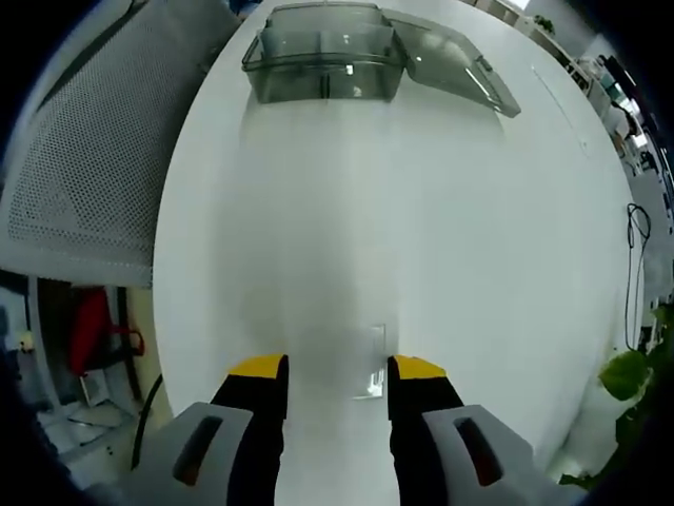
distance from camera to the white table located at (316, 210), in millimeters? 132 millimeters
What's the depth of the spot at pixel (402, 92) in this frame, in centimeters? 14.9 centimeters
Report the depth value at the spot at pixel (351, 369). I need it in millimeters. 119 millimeters
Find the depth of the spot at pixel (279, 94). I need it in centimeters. 13.4 centimeters
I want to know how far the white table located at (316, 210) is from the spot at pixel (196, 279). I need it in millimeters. 91 millimeters
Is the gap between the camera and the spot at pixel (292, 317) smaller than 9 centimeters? No
